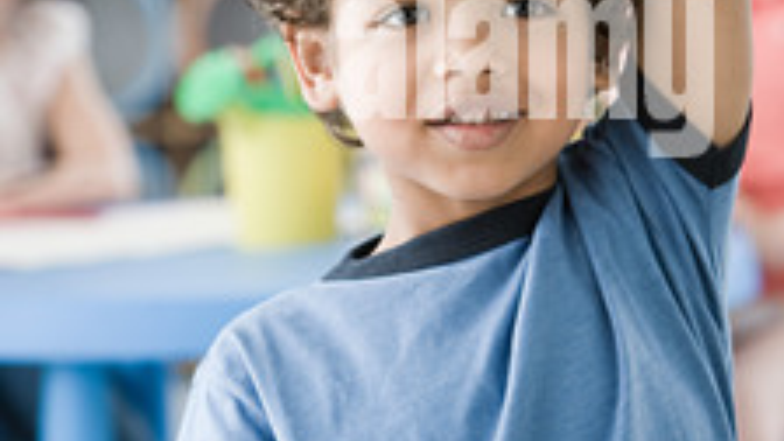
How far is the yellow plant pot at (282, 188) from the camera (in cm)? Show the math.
Edges: (278, 114), (278, 249)
Real span ≈ 11.4 cm
Span in pixels = 249 − 114 = 135 px
Focal length ≈ 3740 px
Distance = focal length × real span ÷ span in pixels = 3740 × 11.4 ÷ 135 = 315.8 cm
